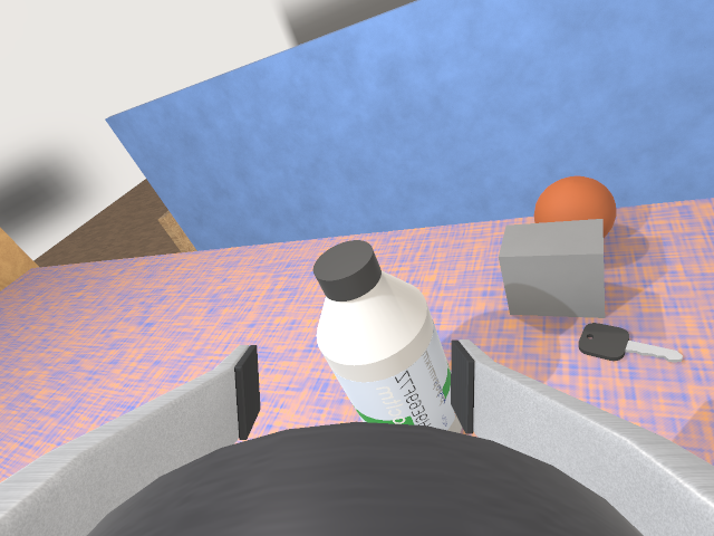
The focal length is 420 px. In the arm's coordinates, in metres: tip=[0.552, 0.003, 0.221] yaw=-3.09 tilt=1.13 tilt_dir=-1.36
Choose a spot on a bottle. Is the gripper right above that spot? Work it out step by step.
Bottle: pixel (382, 342)
Going straight down, the gripper lands at: (441, 530)
Offset right in the image ≈ 0.003 m
Offset up in the image ≈ 0.042 m
Image right, in the arm's axes = (cos(yaw), sin(yaw)) = (cos(-3.09), sin(-3.09)) = (-0.999, -0.052)
Image up, in the arm's axes = (-sin(yaw), cos(yaw)) = (0.052, -0.999)
Move = offset right · image right + offset up · image up = 0.003 · (-0.999, -0.052) + 0.042 · (0.052, -0.999) = (-0.001, -0.042) m
New position = tip + move = (0.552, 0.003) + (-0.001, -0.042) = (0.551, -0.039) m
Distance to move = √((-0.001)² + (-0.042)²) = 0.042 m
Lined up (within 0.02 m)? 0.042 ≥ 0.02, so no
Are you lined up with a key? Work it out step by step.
Key: pixel (618, 344)
Going straight down, the gripper lands at: (441, 530)
Offset right in the image ≈ 0.127 m
Offset up in the image ≈ 0.082 m
Image right, in the arm's axes = (cos(yaw), sin(yaw)) = (cos(-3.09), sin(-3.09)) = (-0.999, -0.052)
Image up, in the arm's axes = (-sin(yaw), cos(yaw)) = (0.052, -0.999)
Move = offset right · image right + offset up · image up = 0.127 · (-0.999, -0.052) + 0.082 · (0.052, -0.999) = (-0.123, -0.089) m
New position = tip + move = (0.552, 0.003) + (-0.123, -0.089) = (0.429, -0.086) m
Distance to move = √((-0.123)² + (-0.089)²) = 0.152 m
Lined up (within 0.02 m)? 0.152 ≥ 0.02, so no
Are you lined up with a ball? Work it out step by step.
Ball: pixel (576, 202)
Going straight down, the gripper lands at: (441, 530)
Offset right in the image ≈ 0.145 m
Offset up in the image ≈ 0.173 m
Image right, in the arm's axes = (cos(yaw), sin(yaw)) = (cos(-3.09), sin(-3.09)) = (-0.999, -0.052)
Image up, in the arm's axes = (-sin(yaw), cos(yaw)) = (0.052, -0.999)
Move = offset right · image right + offset up · image up = 0.145 · (-0.999, -0.052) + 0.173 · (0.052, -0.999) = (-0.136, -0.180) m
New position = tip + move = (0.552, 0.003) + (-0.136, -0.180) = (0.416, -0.177) m
Distance to move = √((-0.136)² + (-0.180)²) = 0.226 m
Lined up (within 0.02 m)? 0.226 ≥ 0.02, so no
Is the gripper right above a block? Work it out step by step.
Block: pixel (555, 268)
Going straight down, the gripper lands at: (441, 530)
Offset right in the image ≈ 0.108 m
Offset up in the image ≈ 0.118 m
Image right, in the arm's axes = (cos(yaw), sin(yaw)) = (cos(-3.09), sin(-3.09)) = (-0.999, -0.052)
Image up, in the arm's axes = (-sin(yaw), cos(yaw)) = (0.052, -0.999)
Move = offset right · image right + offset up · image up = 0.108 · (-0.999, -0.052) + 0.118 · (0.052, -0.999) = (-0.102, -0.123) m
New position = tip + move = (0.552, 0.003) + (-0.102, -0.123) = (0.450, -0.120) m
Distance to move = √((-0.102)² + (-0.123)²) = 0.160 m
Lined up (within 0.02 m)? 0.160 ≥ 0.02, so no
